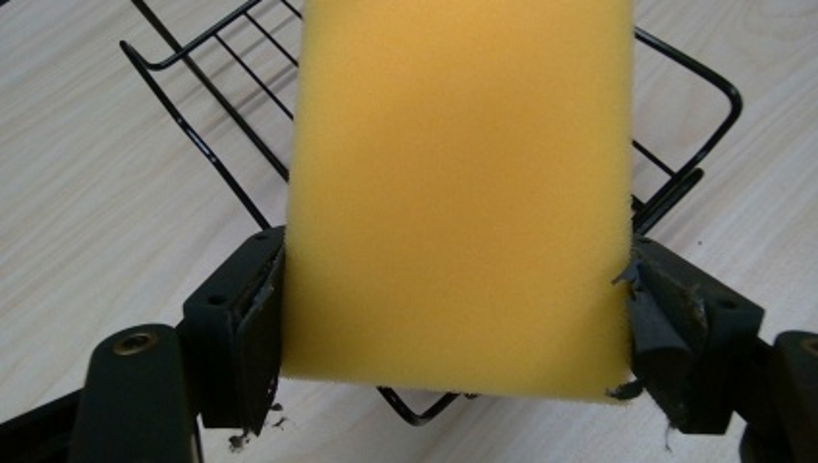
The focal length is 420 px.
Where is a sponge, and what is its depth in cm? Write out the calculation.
Position in the image: (458, 213)
Endpoints: (291, 195), (628, 201)
Size in pixels = sqrt((628 - 291)^2 + (201 - 195)^2) = 337 px
Actual size ≈ 6.8 cm
Distance from the camera = focal length * actual size / size in pixels = 420 * 6.8 / 337 = 8.5 cm
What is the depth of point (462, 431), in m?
0.161
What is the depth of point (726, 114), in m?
0.193
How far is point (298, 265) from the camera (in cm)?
8.4
